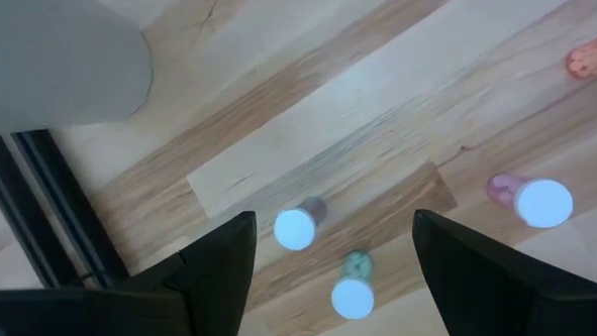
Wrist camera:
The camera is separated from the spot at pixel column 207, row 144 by 29 centimeters.
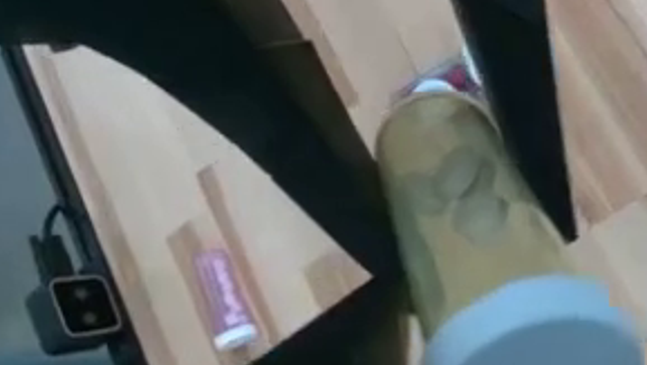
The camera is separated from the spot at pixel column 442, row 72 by 45 centimeters.
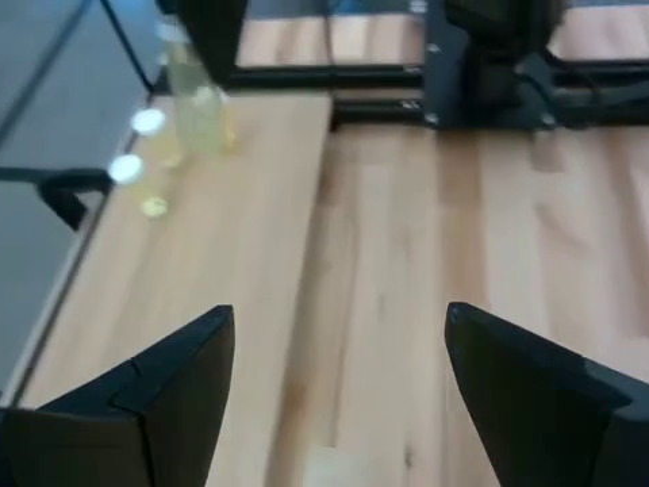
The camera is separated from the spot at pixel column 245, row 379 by 31 centimeters.
